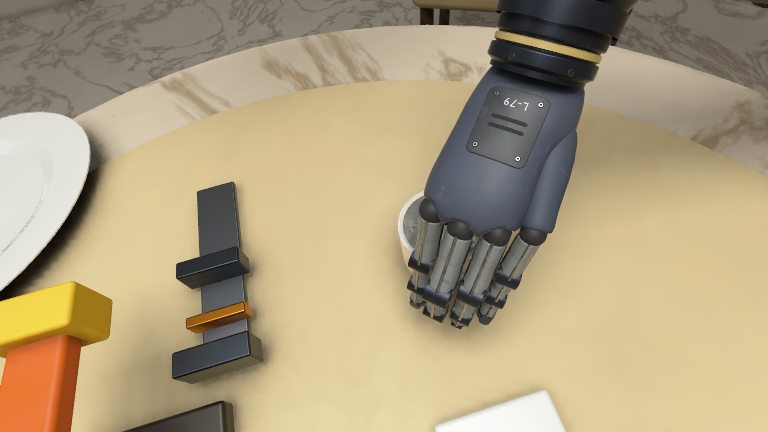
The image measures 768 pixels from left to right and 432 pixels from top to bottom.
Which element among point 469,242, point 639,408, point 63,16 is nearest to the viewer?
point 469,242

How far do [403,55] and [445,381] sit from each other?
41.1 centimetres

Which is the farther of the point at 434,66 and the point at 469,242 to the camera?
the point at 434,66

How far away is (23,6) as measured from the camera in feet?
6.884

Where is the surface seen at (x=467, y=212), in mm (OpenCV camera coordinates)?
(47, -2, 222)

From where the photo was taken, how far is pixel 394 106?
46.4 centimetres

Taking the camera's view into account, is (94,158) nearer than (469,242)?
No

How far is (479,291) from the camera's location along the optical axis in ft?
0.793

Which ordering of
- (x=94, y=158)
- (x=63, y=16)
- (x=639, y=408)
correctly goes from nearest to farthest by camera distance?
(x=639, y=408) → (x=94, y=158) → (x=63, y=16)

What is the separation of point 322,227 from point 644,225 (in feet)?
0.984

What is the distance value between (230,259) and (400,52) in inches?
14.13

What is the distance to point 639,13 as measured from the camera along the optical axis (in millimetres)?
1701

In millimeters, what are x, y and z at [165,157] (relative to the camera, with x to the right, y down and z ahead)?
(-251, -67, 454)

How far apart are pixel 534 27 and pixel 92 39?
2.457 m

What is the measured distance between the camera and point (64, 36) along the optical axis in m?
1.994

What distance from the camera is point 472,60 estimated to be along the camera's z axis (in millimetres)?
514

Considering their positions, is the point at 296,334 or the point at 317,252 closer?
the point at 296,334

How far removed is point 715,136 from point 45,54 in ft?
8.552

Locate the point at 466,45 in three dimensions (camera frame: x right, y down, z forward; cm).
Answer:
(11.1, -22.9, 53.0)

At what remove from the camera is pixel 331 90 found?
1.625ft

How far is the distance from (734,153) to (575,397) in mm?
318

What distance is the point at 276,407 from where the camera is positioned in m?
0.310

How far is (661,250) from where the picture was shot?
347 millimetres
